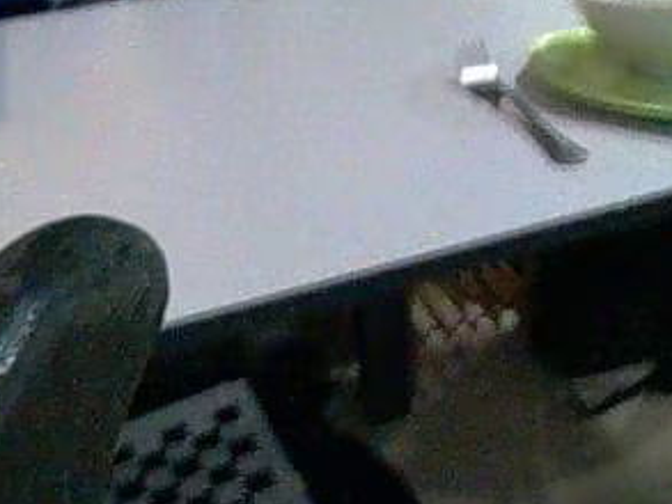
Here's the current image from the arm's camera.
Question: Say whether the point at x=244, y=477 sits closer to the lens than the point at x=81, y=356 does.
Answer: no

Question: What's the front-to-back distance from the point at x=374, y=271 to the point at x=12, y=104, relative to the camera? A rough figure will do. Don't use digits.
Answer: two hundred seventy-seven millimetres

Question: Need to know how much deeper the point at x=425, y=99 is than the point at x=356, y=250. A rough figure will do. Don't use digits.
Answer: one hundred sixty-four millimetres

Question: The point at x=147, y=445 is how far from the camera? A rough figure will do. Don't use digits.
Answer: one thousand thirty-three millimetres

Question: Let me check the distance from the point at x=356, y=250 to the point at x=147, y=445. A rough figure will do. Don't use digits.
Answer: six hundred seventy-five millimetres

